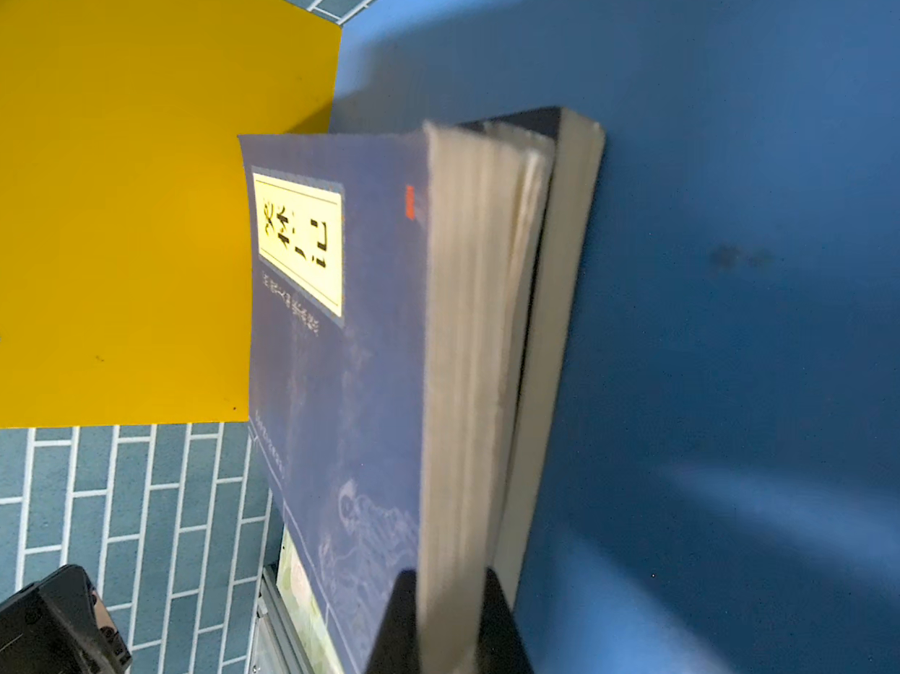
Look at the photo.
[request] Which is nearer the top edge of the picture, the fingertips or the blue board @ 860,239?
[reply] the blue board @ 860,239
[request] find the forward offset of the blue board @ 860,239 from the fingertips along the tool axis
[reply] 8 mm
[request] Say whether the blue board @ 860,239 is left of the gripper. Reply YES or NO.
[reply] NO
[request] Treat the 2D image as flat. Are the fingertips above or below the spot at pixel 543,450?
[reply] below
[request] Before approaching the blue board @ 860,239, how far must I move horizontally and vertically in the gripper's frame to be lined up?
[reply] right 64 mm and up 64 mm
